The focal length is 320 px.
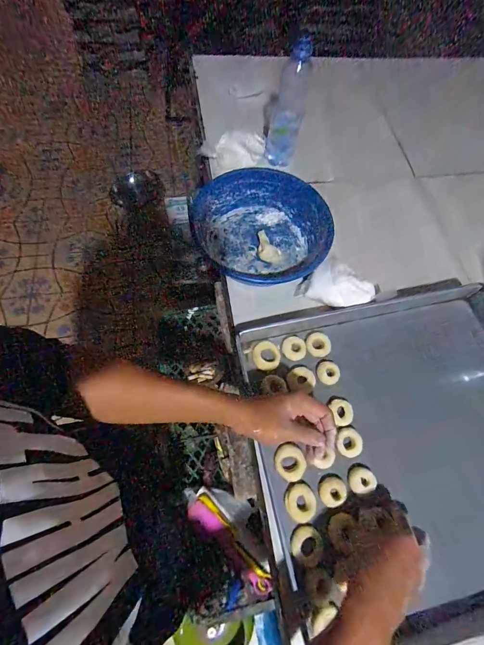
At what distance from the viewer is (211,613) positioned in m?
0.55

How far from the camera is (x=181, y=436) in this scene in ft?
2.22

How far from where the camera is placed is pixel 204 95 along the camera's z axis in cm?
93.2

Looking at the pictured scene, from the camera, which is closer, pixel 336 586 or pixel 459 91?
pixel 336 586

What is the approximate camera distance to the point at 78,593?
0.770 ft

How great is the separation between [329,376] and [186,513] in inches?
14.16

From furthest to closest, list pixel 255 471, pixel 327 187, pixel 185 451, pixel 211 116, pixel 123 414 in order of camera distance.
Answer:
pixel 211 116 > pixel 327 187 > pixel 185 451 > pixel 255 471 > pixel 123 414

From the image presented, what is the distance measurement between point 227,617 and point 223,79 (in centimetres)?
120.2

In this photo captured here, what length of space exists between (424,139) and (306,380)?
0.60 metres

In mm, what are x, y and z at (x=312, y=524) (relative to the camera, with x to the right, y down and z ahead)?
(100, 289, 465)

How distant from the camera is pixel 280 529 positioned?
474mm

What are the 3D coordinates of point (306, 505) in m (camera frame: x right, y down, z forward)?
(0.095, 0.268, 0.474)

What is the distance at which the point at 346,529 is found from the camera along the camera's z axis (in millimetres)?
463

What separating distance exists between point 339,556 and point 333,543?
16mm

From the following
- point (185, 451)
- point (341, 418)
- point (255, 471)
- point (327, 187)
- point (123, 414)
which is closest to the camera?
point (123, 414)

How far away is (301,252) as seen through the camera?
2.176ft

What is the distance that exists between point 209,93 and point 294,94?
39.7cm

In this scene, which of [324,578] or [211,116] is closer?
[324,578]

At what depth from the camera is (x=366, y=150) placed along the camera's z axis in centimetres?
74.5

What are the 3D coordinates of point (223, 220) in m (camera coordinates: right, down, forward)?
(-0.038, -0.211, 0.673)

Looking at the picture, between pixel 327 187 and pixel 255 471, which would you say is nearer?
pixel 255 471

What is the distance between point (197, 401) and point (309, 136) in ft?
2.05

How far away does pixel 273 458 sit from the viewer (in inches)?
19.84
